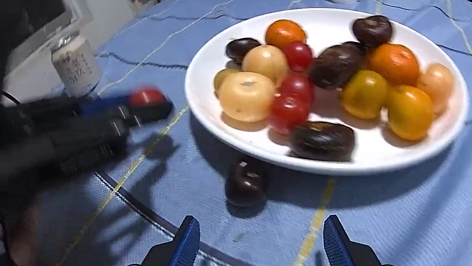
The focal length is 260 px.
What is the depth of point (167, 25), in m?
0.441
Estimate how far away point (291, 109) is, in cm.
17.6
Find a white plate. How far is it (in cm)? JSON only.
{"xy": [378, 151], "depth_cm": 17.5}
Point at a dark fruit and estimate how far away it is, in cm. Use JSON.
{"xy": [314, 139], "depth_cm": 14.4}
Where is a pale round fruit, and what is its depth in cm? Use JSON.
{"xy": [245, 95], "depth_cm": 18.8}
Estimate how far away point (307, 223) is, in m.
0.157
